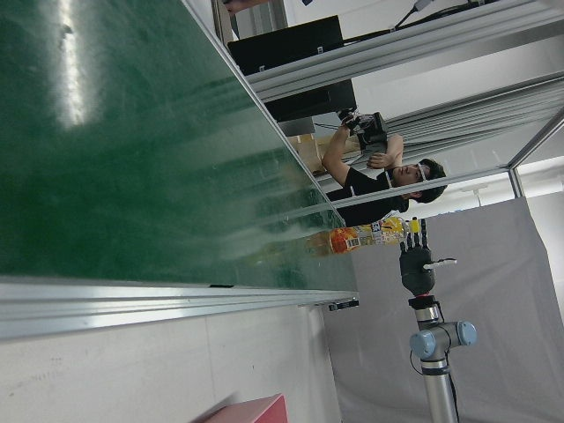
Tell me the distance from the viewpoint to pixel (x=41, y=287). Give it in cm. The depth is 14.8 cm.
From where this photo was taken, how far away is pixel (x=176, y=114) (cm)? Maybe 28.4 cm.
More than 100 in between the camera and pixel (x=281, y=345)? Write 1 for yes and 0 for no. 0
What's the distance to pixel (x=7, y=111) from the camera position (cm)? Pixel (x=7, y=111) sits about 14.6 cm away.
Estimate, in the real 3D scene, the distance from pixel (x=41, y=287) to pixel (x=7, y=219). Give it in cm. Estimated: 2.7 cm.
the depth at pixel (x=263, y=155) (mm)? The depth is 512 mm.
